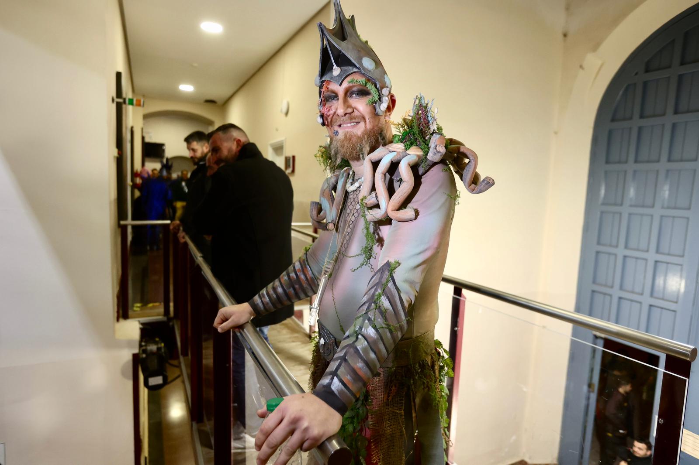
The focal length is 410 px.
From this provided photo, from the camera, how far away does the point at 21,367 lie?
7.88 ft

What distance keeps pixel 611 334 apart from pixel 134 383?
290 cm

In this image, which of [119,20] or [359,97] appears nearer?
[359,97]

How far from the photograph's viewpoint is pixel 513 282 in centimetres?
397

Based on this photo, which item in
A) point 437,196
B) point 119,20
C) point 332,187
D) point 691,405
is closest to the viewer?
point 437,196

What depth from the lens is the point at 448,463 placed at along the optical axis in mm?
2010

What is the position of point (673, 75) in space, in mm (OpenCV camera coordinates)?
(2442, -1184, 3107)

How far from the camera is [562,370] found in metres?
3.50

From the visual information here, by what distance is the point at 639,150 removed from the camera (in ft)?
11.1

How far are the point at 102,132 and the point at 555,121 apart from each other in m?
3.76

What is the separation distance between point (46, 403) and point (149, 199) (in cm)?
330

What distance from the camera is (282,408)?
2.47 ft

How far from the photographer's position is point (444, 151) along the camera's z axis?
1.03m

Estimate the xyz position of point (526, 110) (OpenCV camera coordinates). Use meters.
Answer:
(1.62, -1.12, 3.77)

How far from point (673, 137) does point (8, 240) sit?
177 inches

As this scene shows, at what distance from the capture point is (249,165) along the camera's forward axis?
7.25ft

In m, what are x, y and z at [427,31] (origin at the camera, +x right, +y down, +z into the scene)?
(0.60, -1.56, 3.20)

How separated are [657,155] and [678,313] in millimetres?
1223

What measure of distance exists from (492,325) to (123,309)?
3006mm

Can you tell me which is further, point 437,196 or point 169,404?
point 169,404

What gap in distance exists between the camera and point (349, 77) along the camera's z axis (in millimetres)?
1178

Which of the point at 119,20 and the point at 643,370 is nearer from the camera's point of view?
the point at 643,370

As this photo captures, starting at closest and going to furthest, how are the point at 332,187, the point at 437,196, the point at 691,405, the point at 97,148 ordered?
1. the point at 437,196
2. the point at 332,187
3. the point at 97,148
4. the point at 691,405
